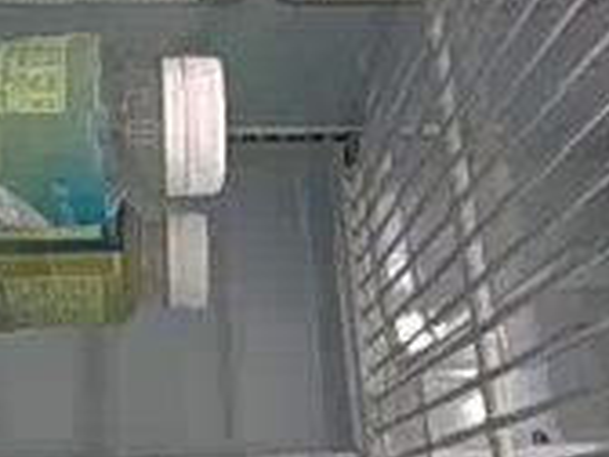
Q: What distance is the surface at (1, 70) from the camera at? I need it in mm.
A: 195 mm
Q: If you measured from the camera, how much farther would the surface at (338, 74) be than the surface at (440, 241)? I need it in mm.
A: 66 mm
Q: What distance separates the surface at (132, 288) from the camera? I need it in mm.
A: 308 mm
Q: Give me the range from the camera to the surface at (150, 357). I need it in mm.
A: 469 mm
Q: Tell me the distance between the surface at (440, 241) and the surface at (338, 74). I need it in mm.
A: 119 mm
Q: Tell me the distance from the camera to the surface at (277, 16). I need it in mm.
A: 380 mm
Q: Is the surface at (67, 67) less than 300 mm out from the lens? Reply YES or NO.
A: YES
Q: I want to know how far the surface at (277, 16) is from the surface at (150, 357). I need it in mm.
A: 216 mm
